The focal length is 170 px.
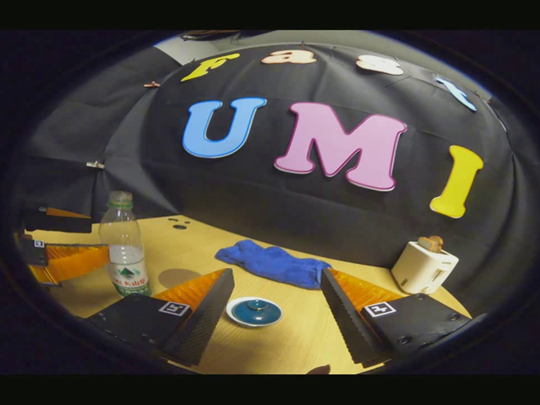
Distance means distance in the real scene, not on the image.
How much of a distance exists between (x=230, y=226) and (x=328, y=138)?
0.521 metres

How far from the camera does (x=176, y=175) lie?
2.136ft

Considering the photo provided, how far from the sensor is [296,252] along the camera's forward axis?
1.998 feet

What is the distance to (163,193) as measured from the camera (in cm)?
71.2

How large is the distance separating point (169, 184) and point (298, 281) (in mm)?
703

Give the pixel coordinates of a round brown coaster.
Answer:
(175, 277)

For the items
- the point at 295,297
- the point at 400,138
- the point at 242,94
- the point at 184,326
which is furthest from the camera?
the point at 242,94

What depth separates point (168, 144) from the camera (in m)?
0.601

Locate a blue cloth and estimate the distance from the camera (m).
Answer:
(275,263), 0.466 m

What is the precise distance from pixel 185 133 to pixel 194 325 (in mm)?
715

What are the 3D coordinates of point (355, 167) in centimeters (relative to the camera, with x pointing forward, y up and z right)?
(46.1, 12.7, 25.7)

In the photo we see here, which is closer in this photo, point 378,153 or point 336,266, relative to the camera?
point 378,153

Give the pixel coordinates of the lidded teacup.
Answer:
(255, 311)

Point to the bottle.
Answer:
(125, 253)

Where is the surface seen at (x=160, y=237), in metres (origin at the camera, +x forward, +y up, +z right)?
(0.496, -0.131, -0.394)

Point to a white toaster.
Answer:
(424, 267)

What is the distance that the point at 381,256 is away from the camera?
502 mm

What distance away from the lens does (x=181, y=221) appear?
0.695 meters

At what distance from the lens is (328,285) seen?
0.111 metres

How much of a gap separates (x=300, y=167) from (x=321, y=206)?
156mm

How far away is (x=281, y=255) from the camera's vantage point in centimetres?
52.6

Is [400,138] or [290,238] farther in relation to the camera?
[290,238]
